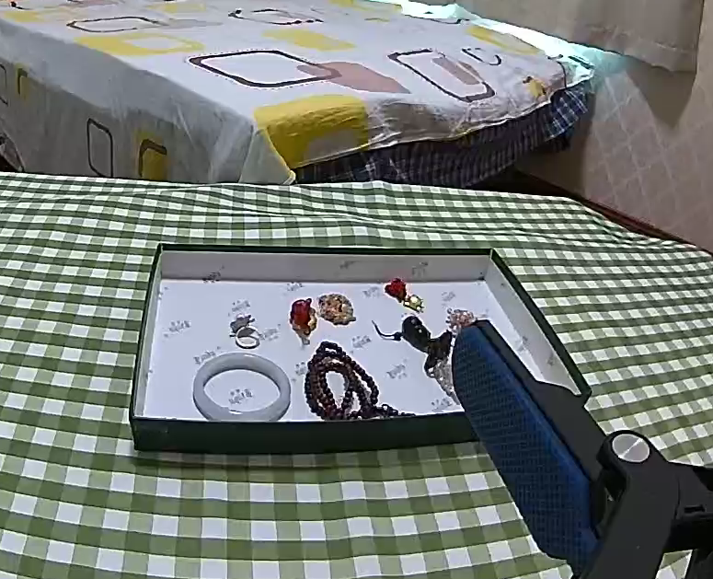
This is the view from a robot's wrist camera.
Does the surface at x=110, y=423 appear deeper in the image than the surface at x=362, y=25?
No.

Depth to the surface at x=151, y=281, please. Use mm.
437 millimeters.

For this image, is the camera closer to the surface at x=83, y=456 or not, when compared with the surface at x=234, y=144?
Yes.

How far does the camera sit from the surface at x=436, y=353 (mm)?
468 millimeters.

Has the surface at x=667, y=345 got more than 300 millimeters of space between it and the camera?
Yes.

